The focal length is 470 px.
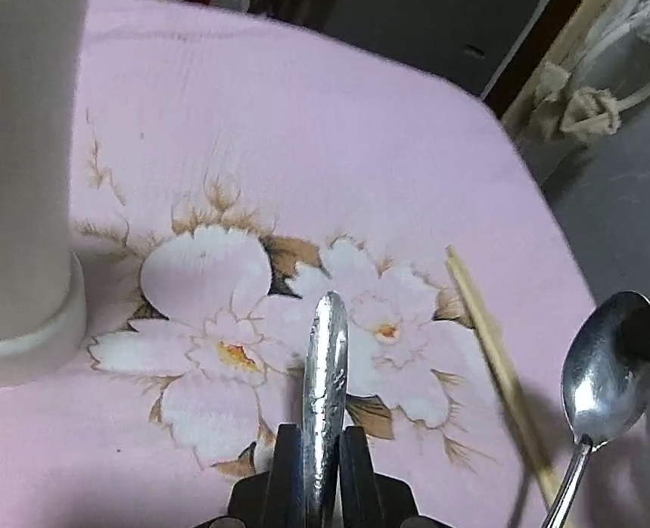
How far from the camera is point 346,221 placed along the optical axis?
9.33 inches

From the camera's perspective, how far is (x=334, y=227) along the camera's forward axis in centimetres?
23.0

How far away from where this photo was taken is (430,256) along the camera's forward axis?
0.816 feet

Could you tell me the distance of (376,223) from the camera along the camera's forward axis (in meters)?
0.247

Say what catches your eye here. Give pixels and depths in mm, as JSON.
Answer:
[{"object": "shiny metal spoon", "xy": [325, 398], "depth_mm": 123}]

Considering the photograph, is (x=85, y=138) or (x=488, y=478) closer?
(x=488, y=478)

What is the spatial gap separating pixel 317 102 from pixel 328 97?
1.7 centimetres

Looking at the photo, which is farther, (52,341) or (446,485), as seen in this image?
(446,485)

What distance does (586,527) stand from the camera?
0.540ft

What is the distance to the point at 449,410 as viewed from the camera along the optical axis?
184mm

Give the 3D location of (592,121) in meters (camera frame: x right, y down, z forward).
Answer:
(0.438, -0.248, 0.656)

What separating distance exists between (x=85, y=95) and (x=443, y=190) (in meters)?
0.226

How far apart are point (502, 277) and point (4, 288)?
0.252 m

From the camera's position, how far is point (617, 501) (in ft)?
0.599

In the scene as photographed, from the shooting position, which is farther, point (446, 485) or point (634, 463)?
point (634, 463)

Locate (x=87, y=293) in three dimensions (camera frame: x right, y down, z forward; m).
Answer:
(-0.091, 0.009, 0.162)

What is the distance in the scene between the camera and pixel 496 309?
0.244 meters

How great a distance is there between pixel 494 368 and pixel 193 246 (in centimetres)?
15.0
